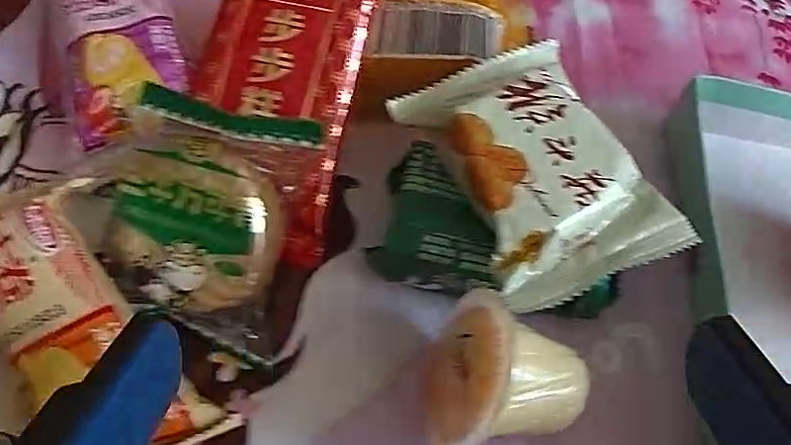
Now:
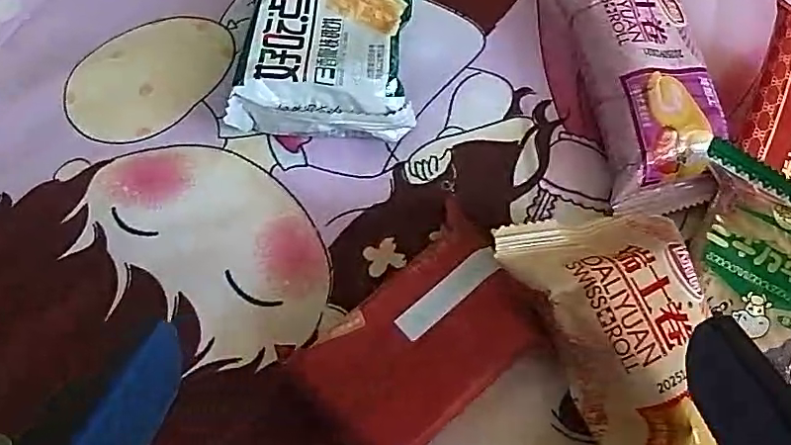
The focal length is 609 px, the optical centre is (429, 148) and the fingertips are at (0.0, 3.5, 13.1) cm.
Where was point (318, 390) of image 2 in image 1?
out of view
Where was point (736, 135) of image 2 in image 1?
[193, 76]
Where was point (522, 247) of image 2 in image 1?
out of view
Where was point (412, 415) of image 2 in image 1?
out of view
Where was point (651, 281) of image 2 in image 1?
out of view
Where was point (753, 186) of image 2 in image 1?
[176, 123]
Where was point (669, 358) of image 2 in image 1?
[8, 313]
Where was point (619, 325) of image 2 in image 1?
out of view
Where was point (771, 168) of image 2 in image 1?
[217, 100]
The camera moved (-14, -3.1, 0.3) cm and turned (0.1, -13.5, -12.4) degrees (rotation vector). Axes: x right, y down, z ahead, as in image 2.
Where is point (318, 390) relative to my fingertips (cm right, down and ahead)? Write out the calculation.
Same point in image 1: out of view, so can't triangulate
Estimated depth ≈ 15.1 cm
Right of the camera ≈ -2.9 cm
Down from the camera ≈ 6.4 cm
Offset = (right, down, depth) - fingertips = (-2.9, 6.4, 15.1) - (0.0, 3.5, 13.1) = (-2.9, 2.9, 2.0) cm
Is that point where the fingertips would close? no
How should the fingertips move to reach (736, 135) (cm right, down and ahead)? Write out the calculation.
Same point in image 1: (193, 76)
Lens distortion: too large to triangulate
Estimated depth ≈ 20.6 cm
Right of the camera ≈ 11.4 cm
Down from the camera ≈ -0.5 cm
Offset = (right, down, depth) - fingertips = (11.4, -0.5, 20.6) - (0.0, 3.5, 13.1) = (11.4, -4.0, 7.5) cm
Is that point where the fingertips would close? no
